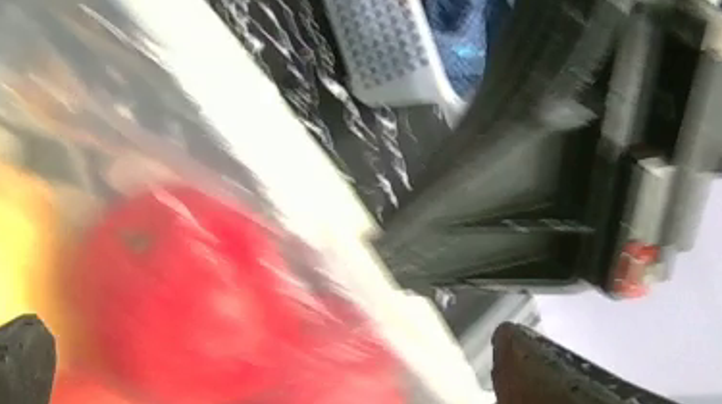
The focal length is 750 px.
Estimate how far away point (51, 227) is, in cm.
23.5
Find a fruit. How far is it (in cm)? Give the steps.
Position in the image: (181, 293)
Edge pixels: (93, 341), (281, 255)
Apparent span = sqrt((281 - 93)^2 + (341 - 255)^2) = 207 px
Physical span: about 6.8 cm
Distance = focal length * physical span / apparent span = 750 * 6.8 / 207 = 24.6 cm
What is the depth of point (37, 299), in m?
0.236
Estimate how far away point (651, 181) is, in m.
0.216
